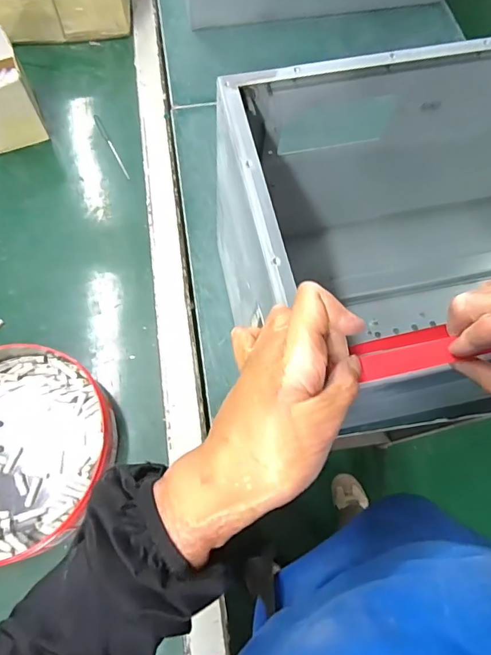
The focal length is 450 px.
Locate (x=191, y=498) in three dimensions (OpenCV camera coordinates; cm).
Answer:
(-2.8, 8.7, 23.9)

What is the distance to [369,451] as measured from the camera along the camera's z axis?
129.6cm

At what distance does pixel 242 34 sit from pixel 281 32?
0.084 meters

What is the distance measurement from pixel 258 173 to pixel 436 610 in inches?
12.41

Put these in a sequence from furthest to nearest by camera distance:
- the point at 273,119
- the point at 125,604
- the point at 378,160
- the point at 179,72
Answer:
the point at 179,72 → the point at 378,160 → the point at 273,119 → the point at 125,604

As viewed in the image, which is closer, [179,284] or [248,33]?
[179,284]

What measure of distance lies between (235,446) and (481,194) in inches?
25.96

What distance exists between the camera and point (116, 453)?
1.915ft

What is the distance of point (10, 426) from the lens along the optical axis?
1.934 ft

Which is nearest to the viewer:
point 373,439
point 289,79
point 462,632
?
point 462,632

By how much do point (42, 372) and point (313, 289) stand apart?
48.3cm

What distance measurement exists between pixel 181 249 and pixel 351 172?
27.2 cm

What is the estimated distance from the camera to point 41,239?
27.66 inches

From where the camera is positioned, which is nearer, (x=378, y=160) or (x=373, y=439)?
(x=378, y=160)

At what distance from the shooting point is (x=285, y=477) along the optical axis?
232mm

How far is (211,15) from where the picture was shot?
0.843 metres

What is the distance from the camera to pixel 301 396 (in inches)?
9.60

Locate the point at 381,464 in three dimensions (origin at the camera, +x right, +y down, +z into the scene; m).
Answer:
(0.374, 0.377, 1.307)

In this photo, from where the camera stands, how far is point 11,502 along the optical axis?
0.556m

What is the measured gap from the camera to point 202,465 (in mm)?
245

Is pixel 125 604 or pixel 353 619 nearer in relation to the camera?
pixel 125 604

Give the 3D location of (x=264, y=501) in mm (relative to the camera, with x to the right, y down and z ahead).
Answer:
(9, 87, 234)
